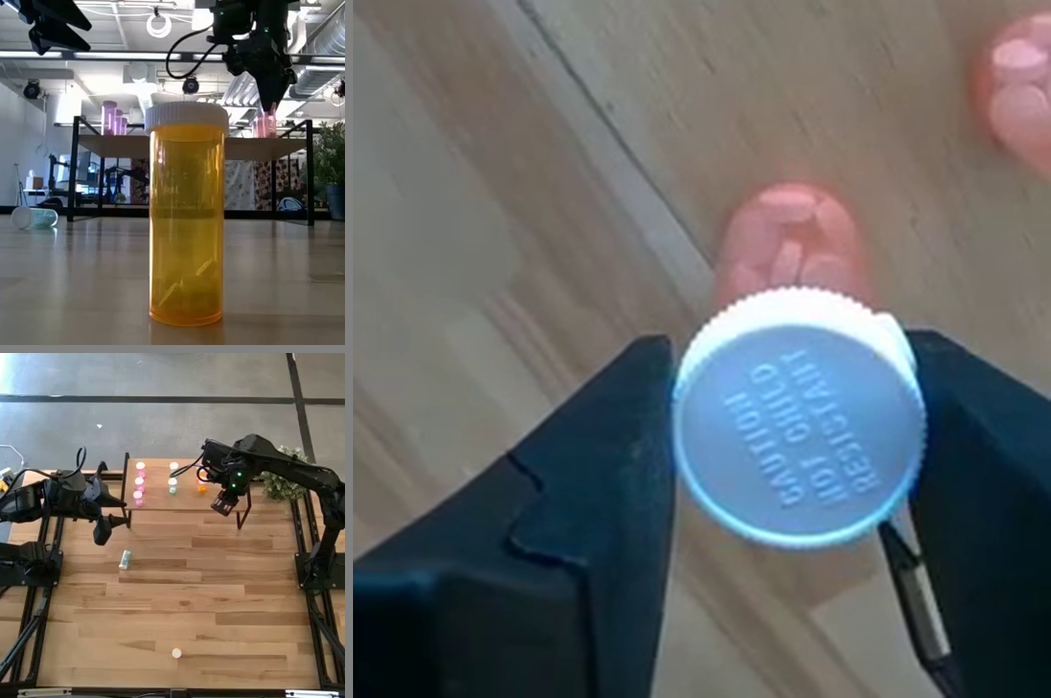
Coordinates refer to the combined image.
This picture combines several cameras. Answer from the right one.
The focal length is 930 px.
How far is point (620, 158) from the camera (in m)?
0.298
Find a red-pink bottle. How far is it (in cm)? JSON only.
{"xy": [783, 232], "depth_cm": 14.7}
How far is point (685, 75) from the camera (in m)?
0.144
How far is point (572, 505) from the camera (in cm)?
6.6
